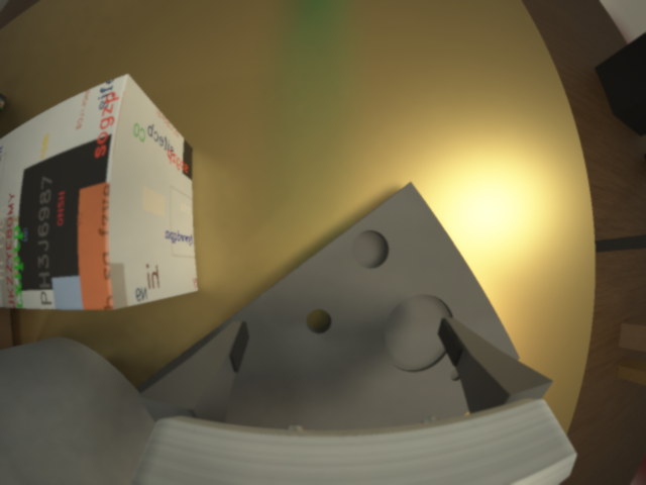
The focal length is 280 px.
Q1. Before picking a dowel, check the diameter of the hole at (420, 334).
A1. 4.6cm.

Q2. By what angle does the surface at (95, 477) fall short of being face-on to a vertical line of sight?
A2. 90 deg.

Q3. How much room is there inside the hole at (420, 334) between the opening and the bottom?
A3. 0.4cm.

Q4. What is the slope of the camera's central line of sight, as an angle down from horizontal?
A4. 84 deg.

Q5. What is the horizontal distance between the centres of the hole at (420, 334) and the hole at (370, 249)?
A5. 5.7cm.

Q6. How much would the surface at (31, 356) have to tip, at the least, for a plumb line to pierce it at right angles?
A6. 90 deg.

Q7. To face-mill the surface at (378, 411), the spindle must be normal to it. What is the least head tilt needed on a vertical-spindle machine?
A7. 0 deg.

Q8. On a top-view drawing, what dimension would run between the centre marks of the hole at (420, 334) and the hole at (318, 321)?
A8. 5.8cm.

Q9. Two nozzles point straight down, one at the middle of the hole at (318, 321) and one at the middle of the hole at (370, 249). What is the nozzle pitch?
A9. 4.7cm.

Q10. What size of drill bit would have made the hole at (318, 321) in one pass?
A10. 1.3cm.

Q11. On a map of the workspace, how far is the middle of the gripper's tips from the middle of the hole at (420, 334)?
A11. 4.7cm.

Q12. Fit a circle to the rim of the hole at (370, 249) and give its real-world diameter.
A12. 2.0cm.

